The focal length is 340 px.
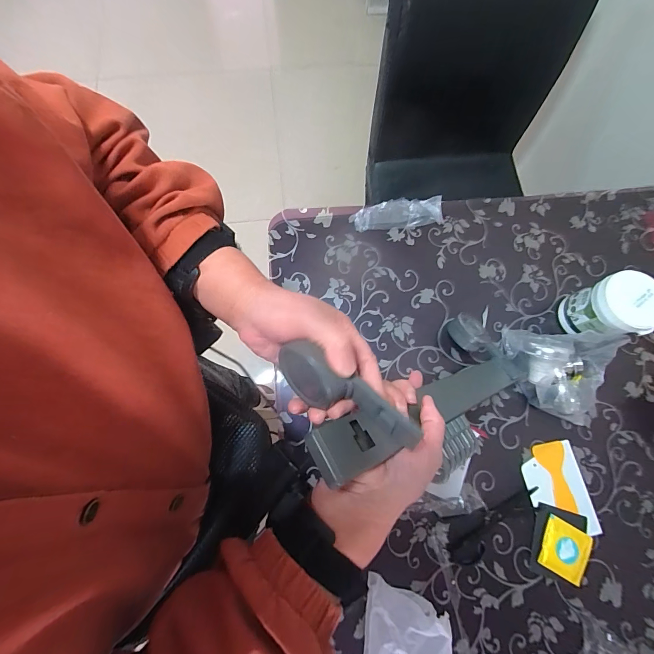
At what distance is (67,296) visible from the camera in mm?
176

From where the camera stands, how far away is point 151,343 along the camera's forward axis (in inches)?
9.14

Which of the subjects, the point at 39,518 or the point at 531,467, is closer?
the point at 39,518

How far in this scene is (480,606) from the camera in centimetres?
45.2

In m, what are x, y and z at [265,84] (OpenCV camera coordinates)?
(-0.292, -1.159, 1.583)

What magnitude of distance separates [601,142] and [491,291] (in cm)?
81.5

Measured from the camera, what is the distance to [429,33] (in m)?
0.832

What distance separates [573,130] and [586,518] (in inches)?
41.36

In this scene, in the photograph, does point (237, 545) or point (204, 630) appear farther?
point (237, 545)

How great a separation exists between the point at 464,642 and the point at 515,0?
3.831 ft

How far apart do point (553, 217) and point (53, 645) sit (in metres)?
0.766

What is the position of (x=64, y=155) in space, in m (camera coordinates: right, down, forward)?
(-0.143, -0.094, 0.183)

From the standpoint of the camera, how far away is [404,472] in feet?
0.812

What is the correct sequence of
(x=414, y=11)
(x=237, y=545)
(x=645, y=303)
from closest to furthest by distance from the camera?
(x=237, y=545), (x=645, y=303), (x=414, y=11)

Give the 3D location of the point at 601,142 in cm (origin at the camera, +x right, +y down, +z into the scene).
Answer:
(79.6, -53.6, 96.4)

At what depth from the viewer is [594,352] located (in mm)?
483

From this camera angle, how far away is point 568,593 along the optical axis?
0.457 metres

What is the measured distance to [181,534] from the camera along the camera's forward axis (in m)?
0.272

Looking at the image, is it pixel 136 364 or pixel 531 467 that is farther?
pixel 531 467

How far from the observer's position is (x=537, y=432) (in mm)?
506

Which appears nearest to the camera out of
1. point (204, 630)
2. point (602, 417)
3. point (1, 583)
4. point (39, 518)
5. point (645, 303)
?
point (1, 583)

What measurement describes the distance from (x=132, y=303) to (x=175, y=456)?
0.116m

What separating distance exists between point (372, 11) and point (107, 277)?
2.193 metres
